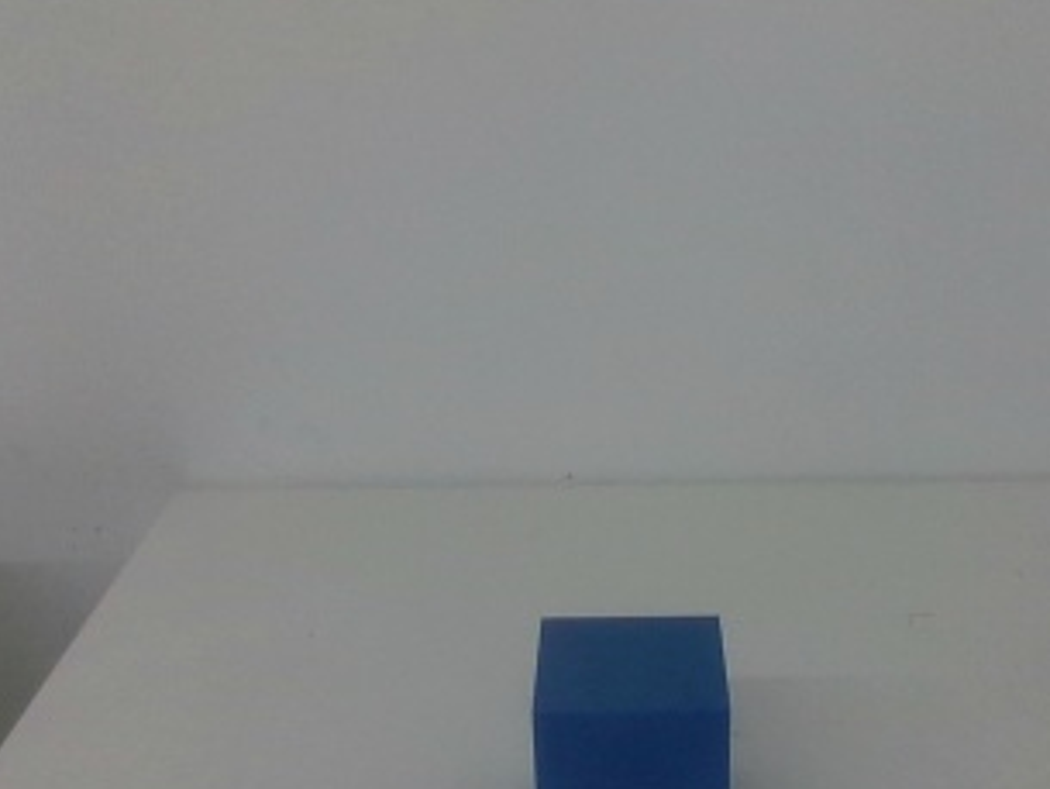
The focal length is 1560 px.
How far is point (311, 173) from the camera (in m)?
0.602
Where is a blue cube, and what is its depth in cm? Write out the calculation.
Position in the image: (628, 670)
Endpoints: (535, 744), (728, 744)
Size in pixels = 728 - 535 = 193 px
Actual size ≈ 5.0 cm
Depth = focal length · actual size / size in pixels = 1560 · 5.0 / 193 = 40.4 cm
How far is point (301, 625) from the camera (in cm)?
55.8
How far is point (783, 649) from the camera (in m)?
0.532
